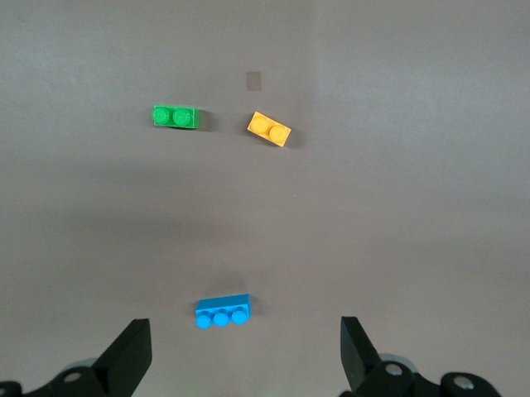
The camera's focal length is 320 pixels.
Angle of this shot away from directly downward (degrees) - 12 degrees
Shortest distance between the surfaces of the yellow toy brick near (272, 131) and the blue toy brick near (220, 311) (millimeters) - 278 millimeters
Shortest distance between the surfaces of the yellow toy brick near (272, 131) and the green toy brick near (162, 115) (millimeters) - 81 millimeters
